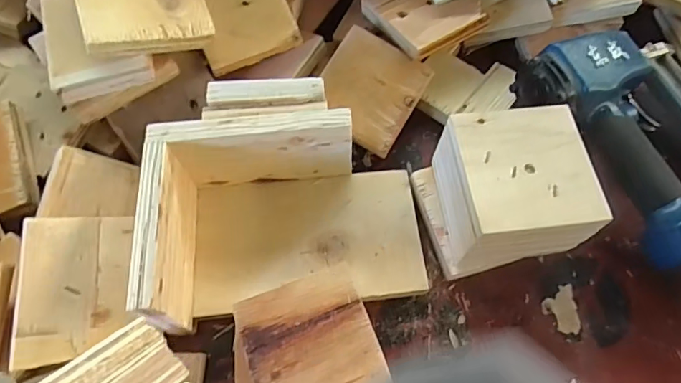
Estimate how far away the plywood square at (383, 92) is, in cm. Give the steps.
Endpoints: (406, 55), (354, 141)
Actual size ≈ 9.0 cm
Apparent size = √((406 - 354)² + (141 - 55)²) = 100 px
Focal length ≈ 480 px
Distance from the camera = focal length × actual size / apparent size = 480 × 9.0 / 100 = 43.2 cm
